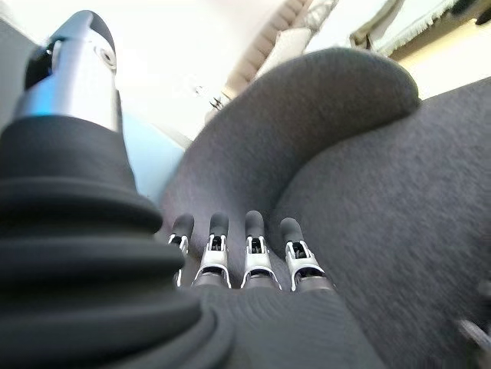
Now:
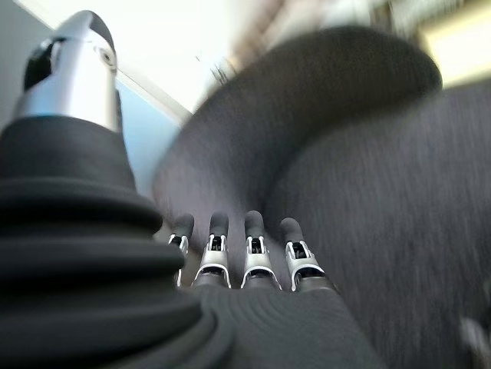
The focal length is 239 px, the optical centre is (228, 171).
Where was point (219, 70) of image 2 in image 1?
[216, 101]
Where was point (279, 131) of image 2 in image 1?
[278, 150]
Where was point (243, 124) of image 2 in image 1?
[244, 144]
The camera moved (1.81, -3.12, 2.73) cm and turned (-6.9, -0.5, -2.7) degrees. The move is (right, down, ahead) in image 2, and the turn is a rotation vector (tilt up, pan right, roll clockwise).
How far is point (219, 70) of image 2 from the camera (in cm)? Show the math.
Same point in image 1: (216, 101)
Lens distortion: small
Without the rotation = (216, 101) rotated by (6.9, 0.5, 2.7) degrees = (222, 68)
Shift in x = 222 - 219 = 3 px, too small to triangulate
Estimated depth ≈ 175.3 cm
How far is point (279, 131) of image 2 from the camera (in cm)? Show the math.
Same point in image 1: (278, 150)
Lens distortion: small
Without the rotation = (278, 150) rotated by (6.9, 0.5, 2.7) degrees = (283, 123)
Shift in y = 123 - 131 = -8 px, too small to triangulate
Estimated depth ≈ 71.9 cm
